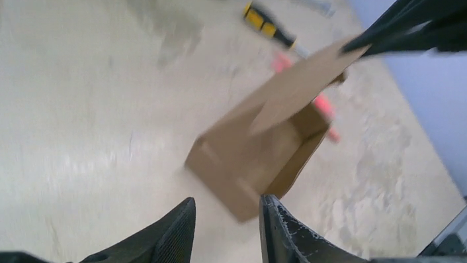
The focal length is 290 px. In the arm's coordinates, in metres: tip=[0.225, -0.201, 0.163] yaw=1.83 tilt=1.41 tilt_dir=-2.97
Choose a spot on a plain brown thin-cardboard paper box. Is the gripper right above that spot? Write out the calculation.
Plain brown thin-cardboard paper box: pixel (249, 156)
Spot straight below the gripper: (159, 252)
Error right in the picture ≈ 0.091 m
Error up in the picture ≈ 0.124 m
Picture right, in the arm's axes = (cos(yaw), sin(yaw)) = (cos(1.83), sin(1.83)) = (-0.256, 0.967)
Picture up, in the arm's axes = (-sin(yaw), cos(yaw)) = (-0.967, -0.256)
Move = error right × picture right + error up × picture up = 0.091 × (-0.256, 0.967) + 0.124 × (-0.967, -0.256) = (-0.143, 0.056) m
Goal = tip + move = (0.225, -0.201) + (-0.143, 0.056) = (0.082, -0.145) m
Length of the move = √((-0.143)² + 0.056²) = 0.154 m
Lined up (within 0.02 m)? 0.154 ≥ 0.02, so no
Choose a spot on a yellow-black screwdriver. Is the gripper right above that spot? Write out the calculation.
Yellow-black screwdriver: pixel (258, 18)
Spot straight below the gripper: (159, 252)
Error right in the picture ≈ 0.090 m
Error up in the picture ≈ 0.362 m
Picture right, in the arm's axes = (cos(yaw), sin(yaw)) = (cos(1.83), sin(1.83)) = (-0.256, 0.967)
Picture up, in the arm's axes = (-sin(yaw), cos(yaw)) = (-0.967, -0.256)
Move = error right × picture right + error up × picture up = 0.090 × (-0.256, 0.967) + 0.362 × (-0.967, -0.256) = (-0.373, -0.006) m
Goal = tip + move = (0.225, -0.201) + (-0.373, -0.006) = (-0.148, -0.207) m
Length of the move = √((-0.373)² + (-0.006)²) = 0.373 m
Lined up (within 0.02 m)? 0.373 ≥ 0.02, so no
